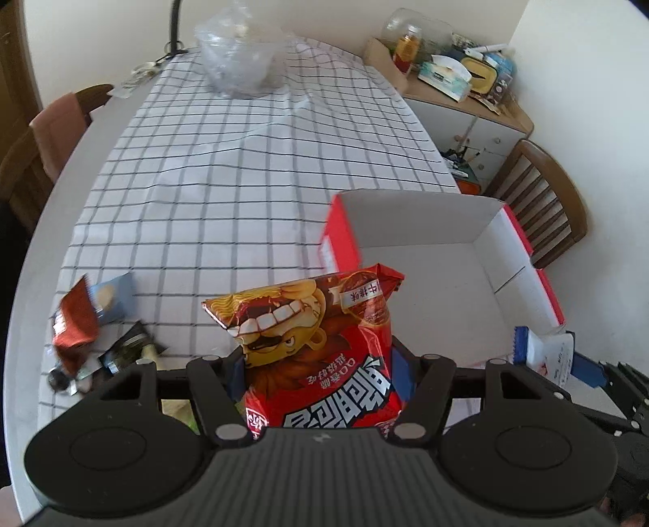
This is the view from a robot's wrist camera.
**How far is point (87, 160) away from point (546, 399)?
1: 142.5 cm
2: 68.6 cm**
2

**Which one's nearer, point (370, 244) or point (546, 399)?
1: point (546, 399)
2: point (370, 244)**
1

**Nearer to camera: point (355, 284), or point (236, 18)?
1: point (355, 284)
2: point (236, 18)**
1

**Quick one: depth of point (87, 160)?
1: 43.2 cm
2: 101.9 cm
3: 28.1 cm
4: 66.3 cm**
1

